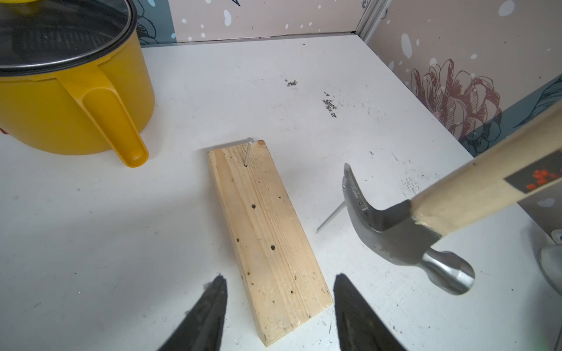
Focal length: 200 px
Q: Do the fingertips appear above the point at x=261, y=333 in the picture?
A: Yep.
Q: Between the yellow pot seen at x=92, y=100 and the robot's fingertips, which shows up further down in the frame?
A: The robot's fingertips.
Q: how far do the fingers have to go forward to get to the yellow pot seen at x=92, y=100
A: 10.9 centimetres.
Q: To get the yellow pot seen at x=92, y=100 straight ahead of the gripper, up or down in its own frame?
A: Up.
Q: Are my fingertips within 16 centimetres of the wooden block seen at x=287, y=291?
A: Yep.
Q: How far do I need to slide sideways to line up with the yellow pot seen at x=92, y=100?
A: 15.5 centimetres to the left.
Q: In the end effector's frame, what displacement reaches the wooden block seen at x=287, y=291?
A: 0.8 centimetres to the right / 10.2 centimetres down / 6.3 centimetres forward.
